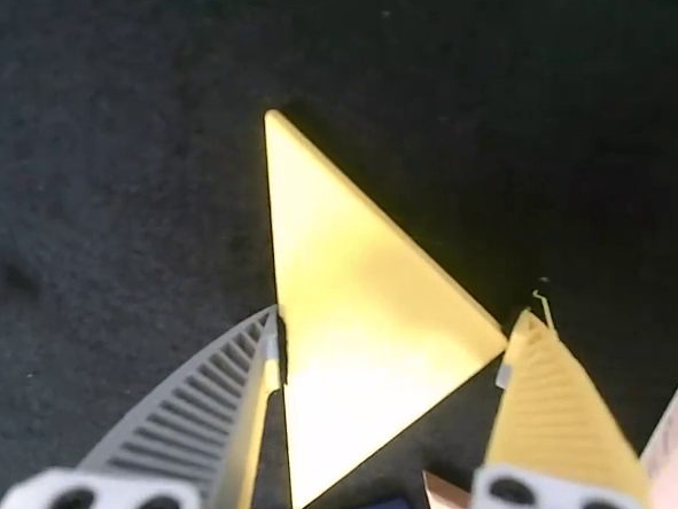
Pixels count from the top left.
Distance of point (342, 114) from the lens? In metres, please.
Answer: Around 0.098 m.
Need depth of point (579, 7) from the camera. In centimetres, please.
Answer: I'd estimate 8.7 cm.
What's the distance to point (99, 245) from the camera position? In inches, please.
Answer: I'd say 4.5 in.
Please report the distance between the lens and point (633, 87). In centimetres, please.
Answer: Depth: 9.2 cm.
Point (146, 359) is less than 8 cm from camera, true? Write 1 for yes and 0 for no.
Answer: 0
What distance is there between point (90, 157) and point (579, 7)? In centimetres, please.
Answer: It comes to 9.5 cm.
